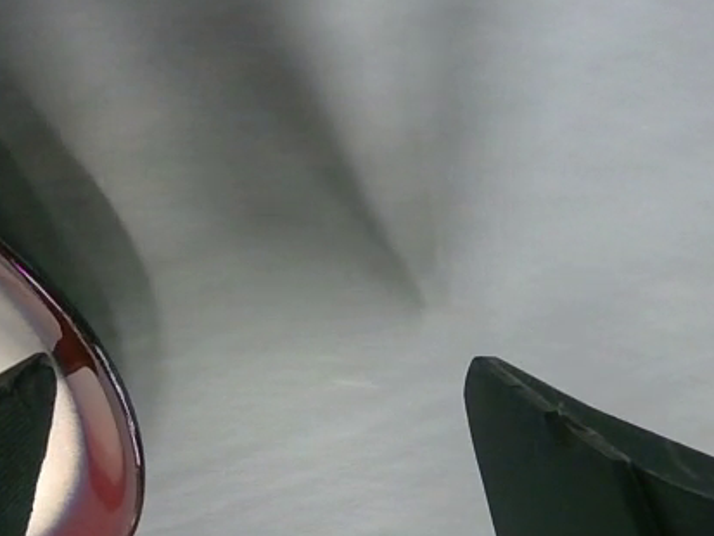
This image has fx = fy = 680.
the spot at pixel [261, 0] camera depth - 11 cm
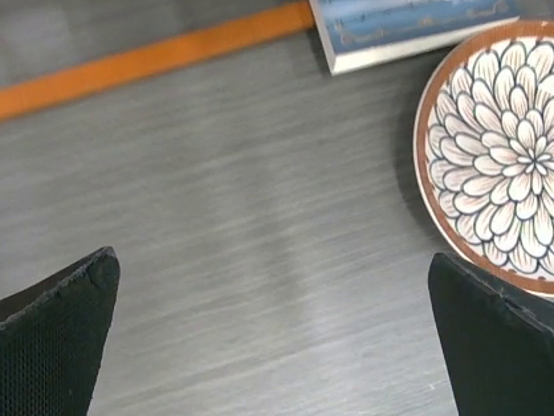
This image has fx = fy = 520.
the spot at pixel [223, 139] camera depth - 40 cm
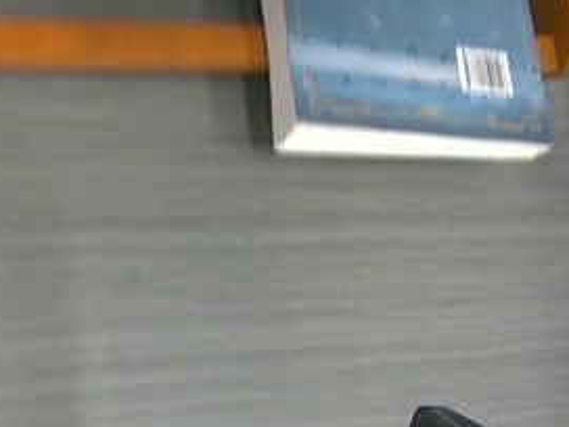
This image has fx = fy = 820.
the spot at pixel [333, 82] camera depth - 40 cm
